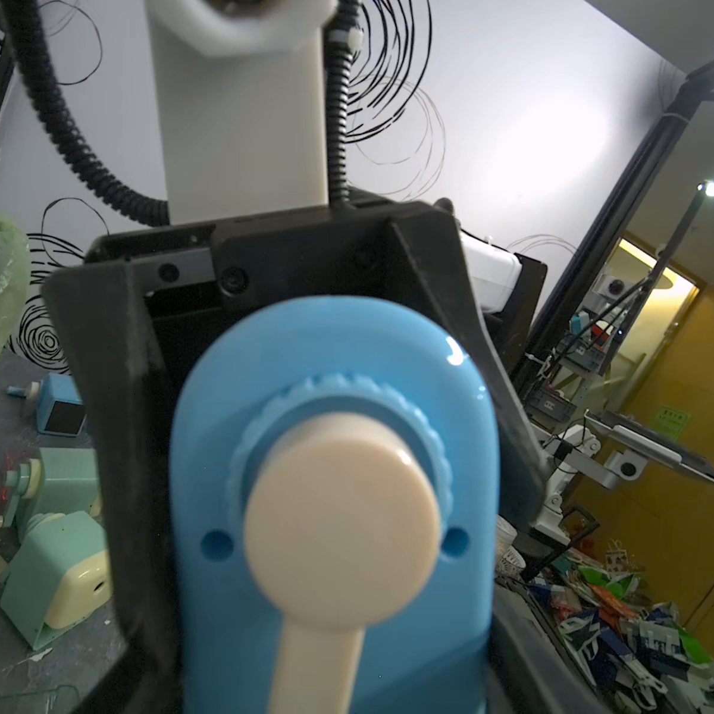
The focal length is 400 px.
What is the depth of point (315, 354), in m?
0.064
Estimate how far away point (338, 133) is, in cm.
11.5
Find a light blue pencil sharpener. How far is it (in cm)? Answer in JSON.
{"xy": [333, 457], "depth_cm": 5.5}
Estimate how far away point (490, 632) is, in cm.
7.6
